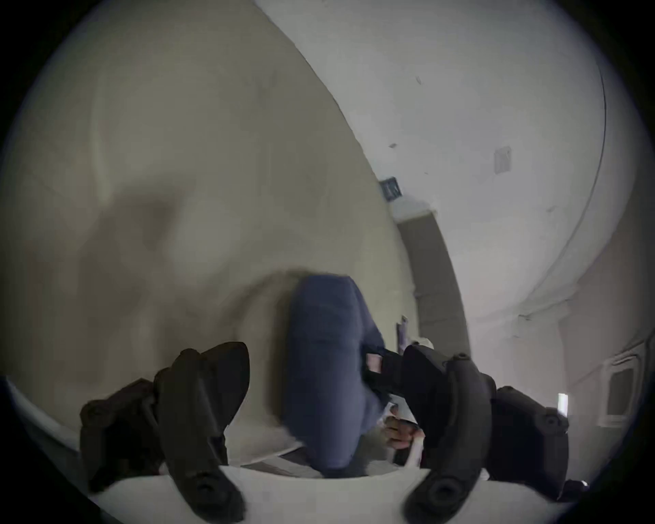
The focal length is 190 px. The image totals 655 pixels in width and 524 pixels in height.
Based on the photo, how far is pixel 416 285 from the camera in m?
1.051

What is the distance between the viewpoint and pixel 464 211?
1323mm

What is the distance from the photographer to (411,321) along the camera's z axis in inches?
32.27

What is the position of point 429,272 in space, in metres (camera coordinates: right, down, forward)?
(0.609, 0.055, 1.061)

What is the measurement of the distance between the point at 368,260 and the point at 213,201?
0.348 metres

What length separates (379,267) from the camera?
19.62 inches

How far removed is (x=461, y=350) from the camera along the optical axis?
0.753 meters

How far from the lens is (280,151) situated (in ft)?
0.626

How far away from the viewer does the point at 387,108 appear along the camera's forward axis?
2.592 feet

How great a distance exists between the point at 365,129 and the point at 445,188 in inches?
28.51

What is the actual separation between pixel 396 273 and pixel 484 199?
3.969ft

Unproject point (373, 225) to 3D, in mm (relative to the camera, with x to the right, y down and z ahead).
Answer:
(134, -110, 558)

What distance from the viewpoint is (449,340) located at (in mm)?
811

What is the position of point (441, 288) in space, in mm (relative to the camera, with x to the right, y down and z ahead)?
(645, 146, 976)

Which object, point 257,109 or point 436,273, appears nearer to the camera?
point 257,109

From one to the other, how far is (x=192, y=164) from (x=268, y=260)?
93mm

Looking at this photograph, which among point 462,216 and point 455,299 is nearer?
point 455,299

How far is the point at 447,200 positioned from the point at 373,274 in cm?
126.6

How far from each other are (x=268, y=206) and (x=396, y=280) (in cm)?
64.2

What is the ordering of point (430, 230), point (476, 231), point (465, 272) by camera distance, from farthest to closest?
1. point (465, 272)
2. point (476, 231)
3. point (430, 230)

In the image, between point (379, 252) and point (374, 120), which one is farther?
point (374, 120)

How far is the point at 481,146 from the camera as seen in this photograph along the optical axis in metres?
0.837

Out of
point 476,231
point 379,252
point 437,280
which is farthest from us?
point 476,231
